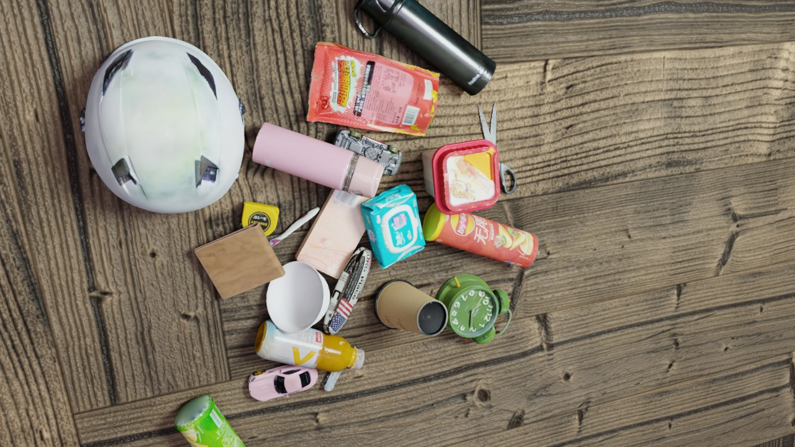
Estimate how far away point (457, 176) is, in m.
0.908
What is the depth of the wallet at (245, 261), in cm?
92.3
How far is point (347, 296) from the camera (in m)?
0.965
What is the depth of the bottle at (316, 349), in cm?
99.1
